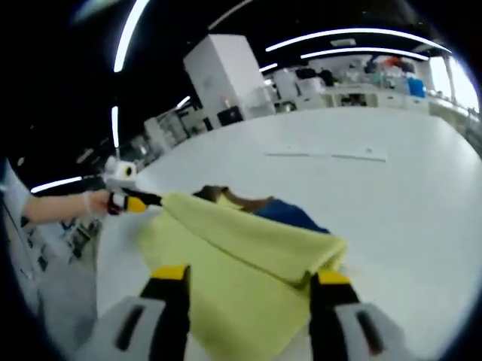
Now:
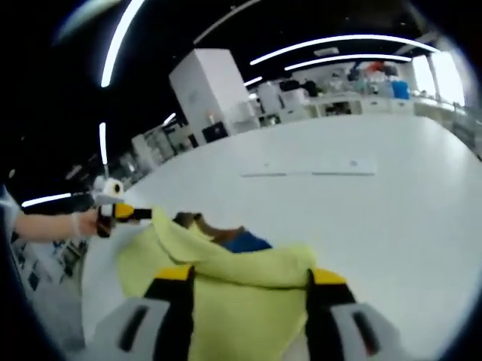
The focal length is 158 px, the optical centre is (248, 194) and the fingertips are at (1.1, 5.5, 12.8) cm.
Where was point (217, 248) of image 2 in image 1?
[247, 219]
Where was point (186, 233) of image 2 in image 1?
[212, 207]
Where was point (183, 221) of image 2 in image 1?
[210, 194]
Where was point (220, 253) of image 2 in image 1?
[248, 225]
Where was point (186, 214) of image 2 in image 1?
[213, 188]
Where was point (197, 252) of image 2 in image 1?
[223, 226]
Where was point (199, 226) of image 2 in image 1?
[227, 197]
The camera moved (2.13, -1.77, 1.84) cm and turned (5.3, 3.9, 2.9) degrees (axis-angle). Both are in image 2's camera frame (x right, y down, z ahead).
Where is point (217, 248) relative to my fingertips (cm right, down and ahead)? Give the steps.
In image 1: (247, 219)
Lens distortion: too large to triangulate
Estimated depth ≈ 18.0 cm
Right of the camera ≈ -3.7 cm
Down from the camera ≈ 6.6 cm
Offset = (right, down, depth) - fingertips = (-3.7, 6.6, 18.0) - (1.1, 5.5, 12.8) = (-4.8, 1.1, 5.2) cm
Between the fingers? no
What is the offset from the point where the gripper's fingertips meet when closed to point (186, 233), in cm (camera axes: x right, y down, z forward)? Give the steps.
In image 1: (212, 207)
Lens distortion: too large to triangulate
Estimated depth ≈ 22.3 cm
Right of the camera ≈ -9.4 cm
Down from the camera ≈ 6.0 cm
Offset = (right, down, depth) - fingertips = (-9.4, 6.0, 22.3) - (1.1, 5.5, 12.8) = (-10.5, 0.5, 9.5) cm
Between the fingers? no
